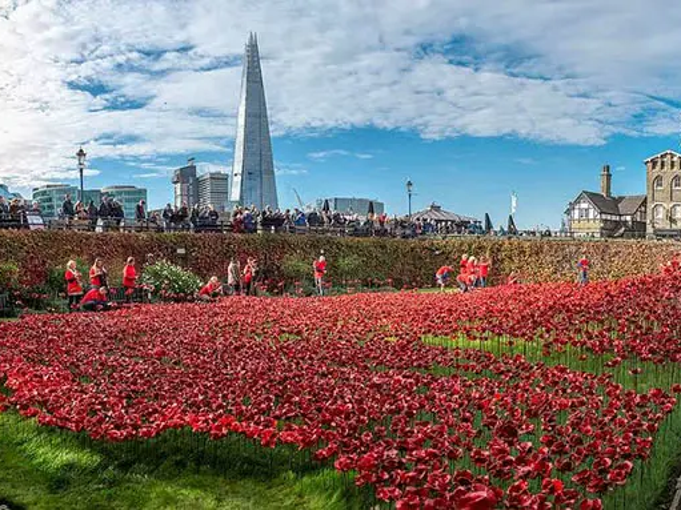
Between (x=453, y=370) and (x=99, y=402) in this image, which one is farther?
(x=453, y=370)

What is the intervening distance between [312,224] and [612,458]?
1294 inches

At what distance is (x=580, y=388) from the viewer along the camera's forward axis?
7779 mm

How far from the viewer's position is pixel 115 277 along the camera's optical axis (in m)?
28.9

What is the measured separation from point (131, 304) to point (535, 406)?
1761cm

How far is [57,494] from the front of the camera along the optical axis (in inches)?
298

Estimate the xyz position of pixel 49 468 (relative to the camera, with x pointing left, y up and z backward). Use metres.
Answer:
(3.11, -2.30, -8.19)

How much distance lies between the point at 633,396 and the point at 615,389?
19 cm

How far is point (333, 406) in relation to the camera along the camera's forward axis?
7394 millimetres

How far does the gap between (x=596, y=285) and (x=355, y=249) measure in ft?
62.1

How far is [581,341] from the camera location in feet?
35.5

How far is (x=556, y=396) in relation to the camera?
7.72 metres

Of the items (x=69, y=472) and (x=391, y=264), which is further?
(x=391, y=264)

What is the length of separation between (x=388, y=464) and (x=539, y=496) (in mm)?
1247

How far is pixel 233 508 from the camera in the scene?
22.8 feet

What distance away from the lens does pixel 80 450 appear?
28.0ft

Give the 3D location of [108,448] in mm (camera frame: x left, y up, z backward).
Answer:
(2582, -2164, -8454)

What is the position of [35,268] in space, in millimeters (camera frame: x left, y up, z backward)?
(10422, -459, -26127)

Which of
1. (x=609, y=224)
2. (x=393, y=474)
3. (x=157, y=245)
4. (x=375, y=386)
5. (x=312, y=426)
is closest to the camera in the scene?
(x=393, y=474)

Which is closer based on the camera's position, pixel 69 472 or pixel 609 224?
pixel 69 472

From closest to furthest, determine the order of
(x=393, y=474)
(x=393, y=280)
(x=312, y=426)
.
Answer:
(x=393, y=474)
(x=312, y=426)
(x=393, y=280)

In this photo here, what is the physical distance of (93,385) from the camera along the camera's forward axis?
9.96m

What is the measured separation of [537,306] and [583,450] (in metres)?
9.28
